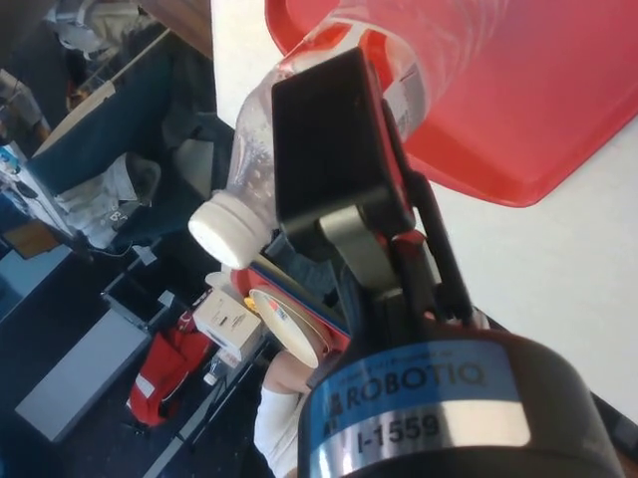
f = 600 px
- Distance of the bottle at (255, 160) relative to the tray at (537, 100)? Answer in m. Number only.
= 0.24
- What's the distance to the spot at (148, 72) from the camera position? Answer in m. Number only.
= 1.96
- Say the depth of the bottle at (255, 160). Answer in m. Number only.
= 0.24
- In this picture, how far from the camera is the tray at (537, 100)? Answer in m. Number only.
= 0.40
